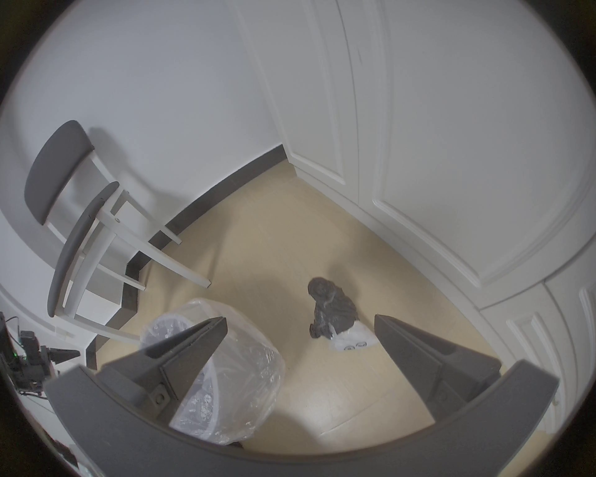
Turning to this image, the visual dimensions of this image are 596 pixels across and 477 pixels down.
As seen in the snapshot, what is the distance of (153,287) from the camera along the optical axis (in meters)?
0.608

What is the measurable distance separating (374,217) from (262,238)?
38.7cm

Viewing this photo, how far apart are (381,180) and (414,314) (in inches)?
12.97

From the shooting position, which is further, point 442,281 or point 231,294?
point 231,294

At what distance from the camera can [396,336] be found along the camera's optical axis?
0.068 meters

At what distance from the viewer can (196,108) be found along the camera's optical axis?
1.567ft

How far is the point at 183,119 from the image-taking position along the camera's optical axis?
0.477m

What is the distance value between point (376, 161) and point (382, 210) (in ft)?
0.396

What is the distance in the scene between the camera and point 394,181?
0.893 feet

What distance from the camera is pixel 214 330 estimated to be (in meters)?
0.076

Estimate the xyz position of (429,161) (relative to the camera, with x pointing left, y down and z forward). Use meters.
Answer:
(-0.196, -0.115, 0.183)

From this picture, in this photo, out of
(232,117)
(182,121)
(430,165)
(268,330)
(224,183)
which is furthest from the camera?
(224,183)

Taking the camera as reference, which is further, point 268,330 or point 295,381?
point 268,330

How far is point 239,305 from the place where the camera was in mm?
461

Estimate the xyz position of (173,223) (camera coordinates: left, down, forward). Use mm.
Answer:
(658, -85, 713)

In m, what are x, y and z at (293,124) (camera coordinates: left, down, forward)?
(0.014, -0.355, 0.433)

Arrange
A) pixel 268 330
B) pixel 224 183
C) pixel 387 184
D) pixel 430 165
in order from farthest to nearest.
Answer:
pixel 224 183, pixel 268 330, pixel 387 184, pixel 430 165

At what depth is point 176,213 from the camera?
70.1 cm

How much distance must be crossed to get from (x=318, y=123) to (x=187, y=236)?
2.570 feet

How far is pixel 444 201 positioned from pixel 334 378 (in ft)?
1.381

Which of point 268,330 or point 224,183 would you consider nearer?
point 268,330

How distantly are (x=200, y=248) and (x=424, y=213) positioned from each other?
78.5 cm

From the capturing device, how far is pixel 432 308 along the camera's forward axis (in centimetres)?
31.2
